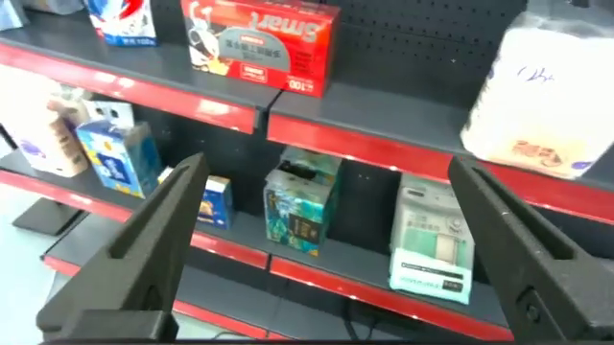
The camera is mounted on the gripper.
How far is the surface at (x=27, y=30) located from the surface at (x=199, y=57)?
Approximately 0.35 m.
Tell me: the surface at (x=496, y=80) or the surface at (x=199, y=57), which is nearer the camera?
The surface at (x=496, y=80).
Is the surface at (x=299, y=105) further away from the camera than the surface at (x=27, y=30)?
No.
How far away does the surface at (x=326, y=62) sit from the point where this was shot?
Approximately 0.47 m.
Camera distance of the surface at (x=60, y=78)?
Approximately 0.53 m.
How far does the camera sit from the surface at (x=294, y=73)?
Approximately 0.49 m.
What distance is there between the surface at (x=60, y=78) and the surface at (x=496, y=80)?
Approximately 0.66 m.
